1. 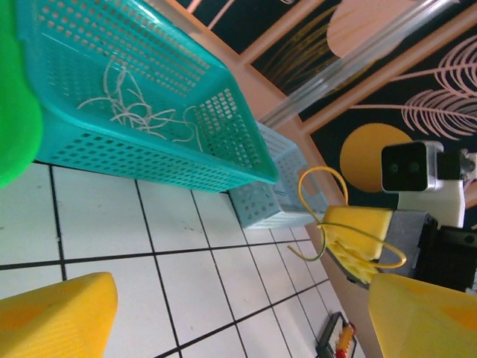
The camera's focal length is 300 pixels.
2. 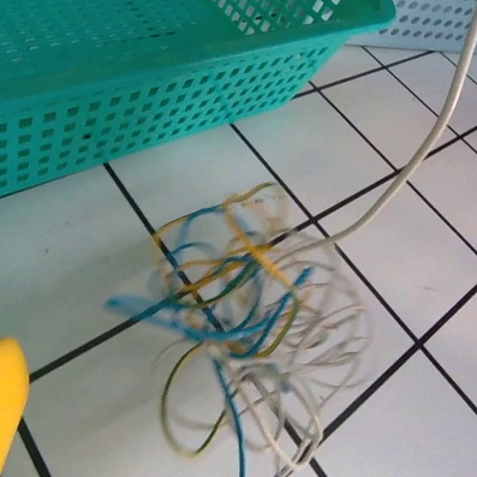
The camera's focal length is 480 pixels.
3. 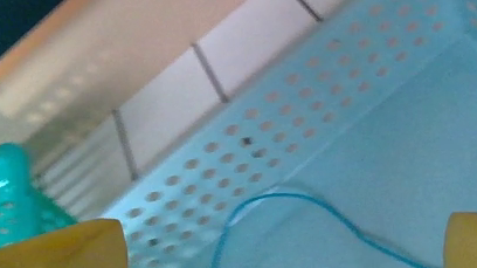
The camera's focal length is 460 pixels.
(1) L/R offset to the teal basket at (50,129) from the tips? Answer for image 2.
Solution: left 97 millimeters
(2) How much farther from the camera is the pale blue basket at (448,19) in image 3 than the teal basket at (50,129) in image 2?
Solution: 61 millimeters
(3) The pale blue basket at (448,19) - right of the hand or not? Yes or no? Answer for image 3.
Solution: yes
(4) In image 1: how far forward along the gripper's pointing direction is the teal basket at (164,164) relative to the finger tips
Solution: 233 millimeters
